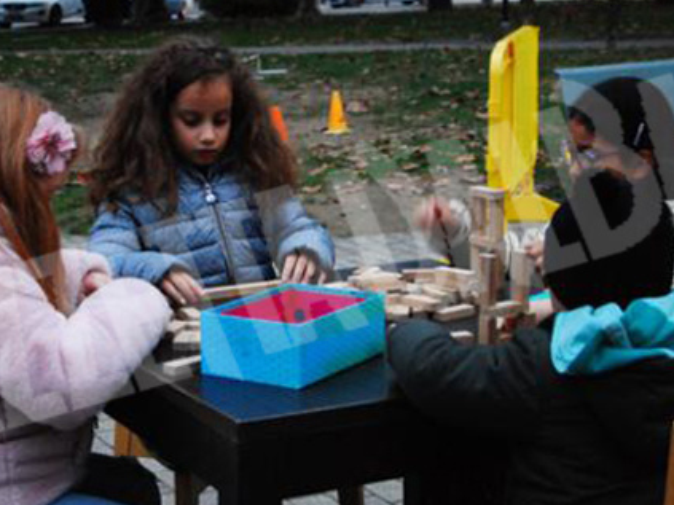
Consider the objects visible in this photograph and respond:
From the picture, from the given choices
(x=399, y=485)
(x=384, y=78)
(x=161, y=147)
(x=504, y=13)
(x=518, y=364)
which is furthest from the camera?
(x=504, y=13)

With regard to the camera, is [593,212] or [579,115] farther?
[579,115]

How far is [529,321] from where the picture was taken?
9.46 ft

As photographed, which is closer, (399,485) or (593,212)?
(593,212)

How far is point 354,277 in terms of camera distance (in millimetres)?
3236

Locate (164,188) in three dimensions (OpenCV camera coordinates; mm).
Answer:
(-461, -171, 3777)

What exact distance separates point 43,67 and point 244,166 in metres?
16.2

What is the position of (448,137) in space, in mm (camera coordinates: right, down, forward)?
(992, -1021, 12654)

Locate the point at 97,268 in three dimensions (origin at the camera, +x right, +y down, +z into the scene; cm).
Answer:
(-51, 3, 299)

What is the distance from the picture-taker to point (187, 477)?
12.1 ft

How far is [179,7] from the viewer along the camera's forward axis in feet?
131

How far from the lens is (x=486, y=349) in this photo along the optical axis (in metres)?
2.49

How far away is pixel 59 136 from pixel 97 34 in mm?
26742

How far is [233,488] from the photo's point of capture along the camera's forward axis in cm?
245

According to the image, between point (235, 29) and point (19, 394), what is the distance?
26.6 metres

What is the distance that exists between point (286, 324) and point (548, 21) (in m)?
25.2

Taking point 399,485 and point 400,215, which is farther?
point 400,215

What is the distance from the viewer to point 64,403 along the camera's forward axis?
2521 mm

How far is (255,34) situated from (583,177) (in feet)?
80.5

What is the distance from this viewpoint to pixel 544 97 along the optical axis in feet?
46.6

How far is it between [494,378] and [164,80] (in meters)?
1.65

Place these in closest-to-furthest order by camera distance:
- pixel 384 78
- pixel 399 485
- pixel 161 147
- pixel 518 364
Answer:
pixel 518 364, pixel 161 147, pixel 399 485, pixel 384 78

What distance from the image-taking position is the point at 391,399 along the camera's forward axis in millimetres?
2548
